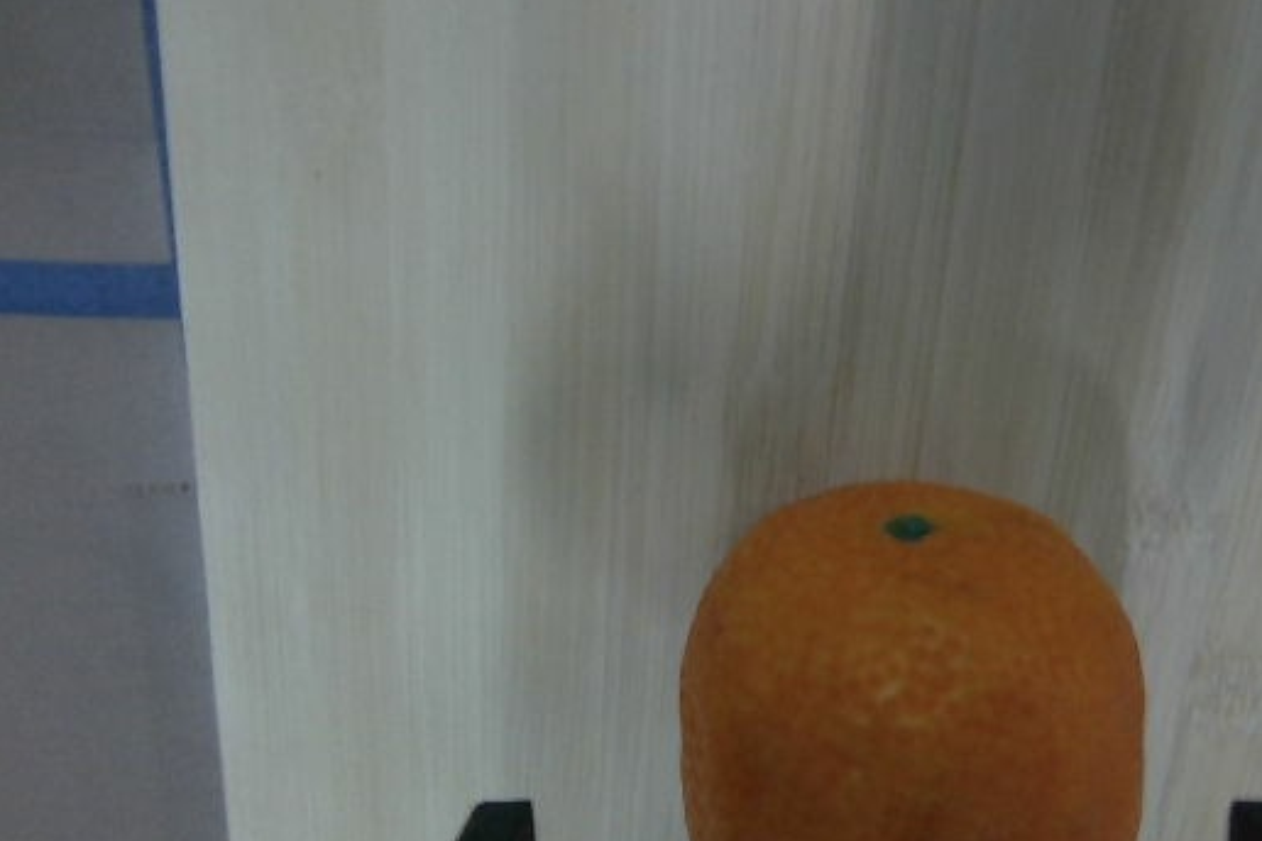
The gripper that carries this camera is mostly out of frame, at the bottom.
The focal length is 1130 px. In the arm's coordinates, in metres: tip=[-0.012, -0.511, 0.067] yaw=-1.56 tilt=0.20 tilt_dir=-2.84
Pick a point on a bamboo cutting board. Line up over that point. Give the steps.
Bamboo cutting board: pixel (644, 189)
Spot straight below the gripper: (872, 831)
Offset right in the picture ≈ -0.031 m
Offset up in the picture ≈ 0.084 m
Picture right, in the arm's axes = (cos(yaw), sin(yaw)) = (cos(-1.56), sin(-1.56)) = (0.011, -1.000)
Picture up, in the arm's axes = (-sin(yaw), cos(yaw)) = (1.000, 0.011)
Move = offset right · picture right + offset up · picture up = -0.031 · (0.011, -1.000) + 0.084 · (1.000, 0.011) = (0.084, 0.032) m
Goal = tip + move = (-0.012, -0.511) + (0.084, 0.032) = (0.072, -0.479) m
Distance to move = √(0.084² + 0.032²) = 0.090 m
Lined up before the move (within 0.02 m)? 0.090 ≥ 0.02, so no
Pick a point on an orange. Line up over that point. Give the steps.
Orange: pixel (911, 671)
Spot straight below the gripper: (872, 831)
Offset right in the picture ≈ 0.004 m
Offset up in the picture ≈ 0.027 m
Picture right, in the arm's axes = (cos(yaw), sin(yaw)) = (cos(-1.56), sin(-1.56)) = (0.011, -1.000)
Picture up, in the arm's axes = (-sin(yaw), cos(yaw)) = (1.000, 0.011)
Move = offset right · picture right + offset up · picture up = 0.004 · (0.011, -1.000) + 0.027 · (1.000, 0.011) = (0.027, -0.004) m
Goal = tip + move = (-0.012, -0.511) + (0.027, -0.004) = (0.015, -0.515) m
Distance to move = √(0.027² + (-0.004)²) = 0.027 m
Lined up before the move (within 0.02 m)? 0.027 ≥ 0.02, so no
